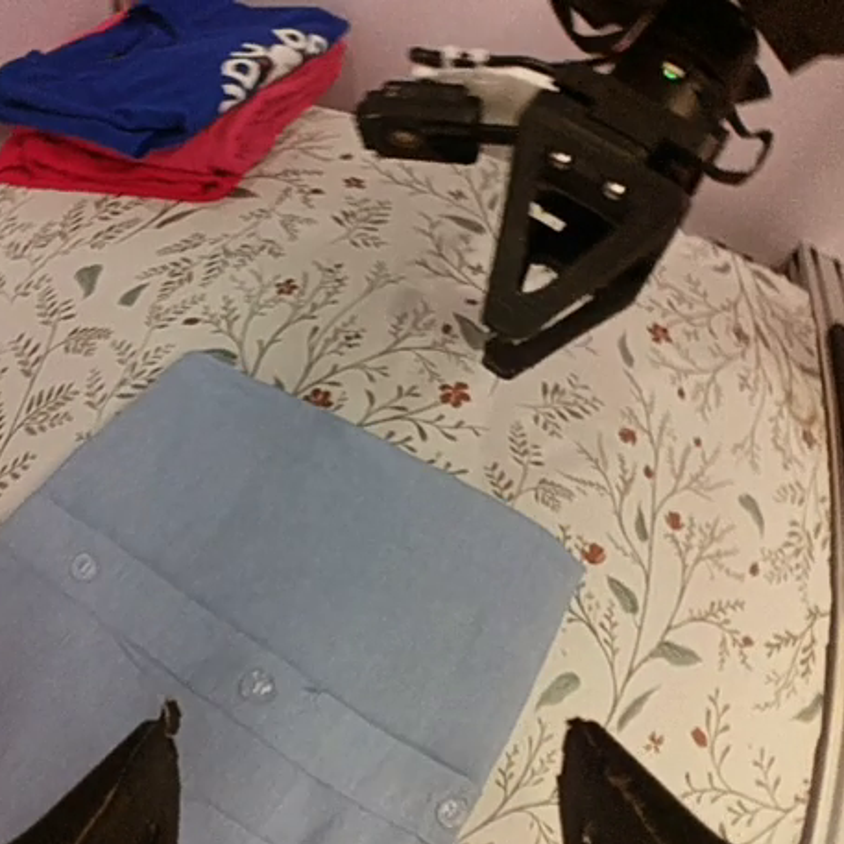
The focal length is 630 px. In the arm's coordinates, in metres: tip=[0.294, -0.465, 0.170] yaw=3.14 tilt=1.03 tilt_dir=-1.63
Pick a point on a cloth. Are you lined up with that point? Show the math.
Cloth: pixel (242, 558)
Spot straight below the gripper: (335, 784)
Error right in the image ≈ -0.041 m
Error up in the image ≈ 0.092 m
Image right, in the arm's axes = (cos(yaw), sin(yaw)) = (cos(3.14), sin(3.14)) = (-1.000, 0.002)
Image up, in the arm's axes = (-sin(yaw), cos(yaw)) = (-0.002, -1.000)
Move = error right × image right + error up × image up = -0.041 × (-1.000, 0.002) + 0.092 × (-0.002, -1.000) = (0.041, -0.092) m
Goal = tip + move = (0.294, -0.465) + (0.041, -0.092) = (0.335, -0.557) m
Length of the move = √(0.041² + (-0.092)²) = 0.101 m
Lined up (within 0.02 m)? 0.101 ≥ 0.02, so no
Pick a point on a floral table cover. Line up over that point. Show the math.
Floral table cover: pixel (663, 444)
Spot straight below the gripper: (335, 784)
Error right in the image ≈ 0.188 m
Error up in the image ≈ 0.176 m
Image right, in the arm's axes = (cos(yaw), sin(yaw)) = (cos(3.14), sin(3.14)) = (-1.000, 0.002)
Image up, in the arm's axes = (-sin(yaw), cos(yaw)) = (-0.002, -1.000)
Move = error right × image right + error up × image up = 0.188 × (-1.000, 0.002) + 0.176 × (-0.002, -1.000) = (-0.188, -0.176) m
Goal = tip + move = (0.294, -0.465) + (-0.188, -0.176) = (0.106, -0.641) m
Length of the move = √((-0.188)² + (-0.176)²) = 0.258 m
Already lined up (within 0.02 m)? 0.258 ≥ 0.02, so no
